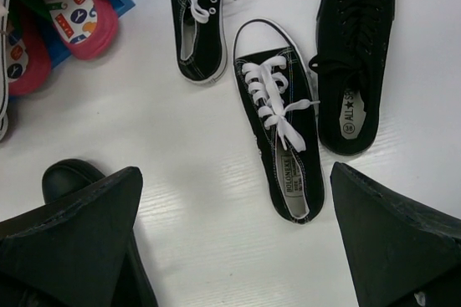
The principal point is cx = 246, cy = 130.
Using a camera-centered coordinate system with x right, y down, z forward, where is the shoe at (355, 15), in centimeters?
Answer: (12.3, -12.9, 36.9)
